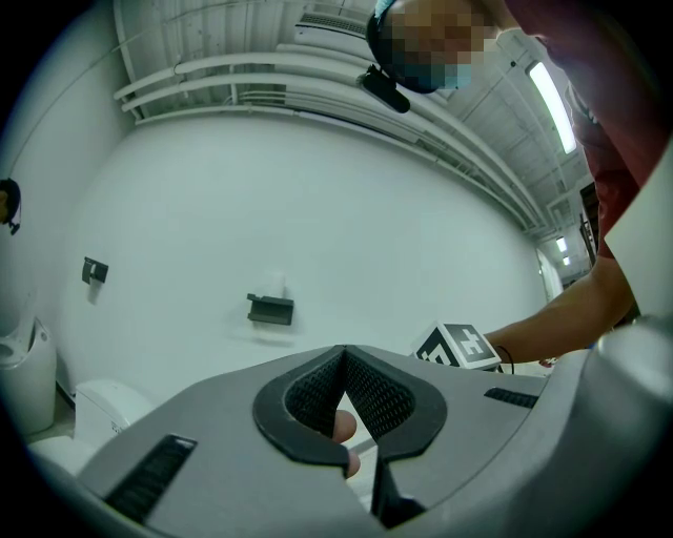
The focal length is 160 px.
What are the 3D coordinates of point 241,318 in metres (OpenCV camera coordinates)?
(-0.386, 0.201, 0.539)

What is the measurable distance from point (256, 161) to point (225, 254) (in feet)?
2.014

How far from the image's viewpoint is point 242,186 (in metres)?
0.708

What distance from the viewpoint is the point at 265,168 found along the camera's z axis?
783 millimetres

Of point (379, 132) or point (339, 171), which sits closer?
point (339, 171)

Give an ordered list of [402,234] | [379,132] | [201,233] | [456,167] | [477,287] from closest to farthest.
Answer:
[201,233] → [402,234] → [477,287] → [379,132] → [456,167]

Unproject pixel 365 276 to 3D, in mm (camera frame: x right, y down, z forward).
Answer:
(113, 47, 742)

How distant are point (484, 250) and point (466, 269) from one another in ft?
1.534

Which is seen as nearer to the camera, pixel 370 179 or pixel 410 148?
pixel 370 179

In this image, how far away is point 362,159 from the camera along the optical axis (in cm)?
103.9

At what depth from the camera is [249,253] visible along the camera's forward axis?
62.4 cm

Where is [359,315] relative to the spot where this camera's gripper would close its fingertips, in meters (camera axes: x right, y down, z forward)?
(0.069, 0.160, 0.564)

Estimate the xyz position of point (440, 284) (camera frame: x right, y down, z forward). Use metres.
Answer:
(0.597, 0.105, 0.870)

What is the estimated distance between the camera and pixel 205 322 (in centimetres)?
48.9

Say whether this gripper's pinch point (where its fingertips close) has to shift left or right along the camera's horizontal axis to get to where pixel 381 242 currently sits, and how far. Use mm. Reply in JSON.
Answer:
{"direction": "right", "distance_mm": 206}

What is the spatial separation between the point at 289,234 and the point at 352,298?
16.06 inches

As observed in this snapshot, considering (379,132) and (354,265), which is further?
(379,132)

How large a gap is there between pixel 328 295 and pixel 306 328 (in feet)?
0.532

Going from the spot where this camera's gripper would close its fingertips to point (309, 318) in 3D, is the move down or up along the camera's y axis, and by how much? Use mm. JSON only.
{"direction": "down", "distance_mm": 156}

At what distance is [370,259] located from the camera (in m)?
0.780

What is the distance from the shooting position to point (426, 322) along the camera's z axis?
762mm

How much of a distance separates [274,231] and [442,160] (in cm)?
164.6

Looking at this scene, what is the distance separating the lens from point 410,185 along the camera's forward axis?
1099 millimetres

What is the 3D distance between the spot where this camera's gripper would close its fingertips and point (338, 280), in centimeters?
59.1

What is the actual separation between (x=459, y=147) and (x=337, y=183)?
4.043 feet

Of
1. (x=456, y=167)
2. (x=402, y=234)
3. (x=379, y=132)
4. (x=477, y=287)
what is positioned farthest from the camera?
(x=456, y=167)

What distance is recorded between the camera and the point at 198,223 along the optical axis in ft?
1.922
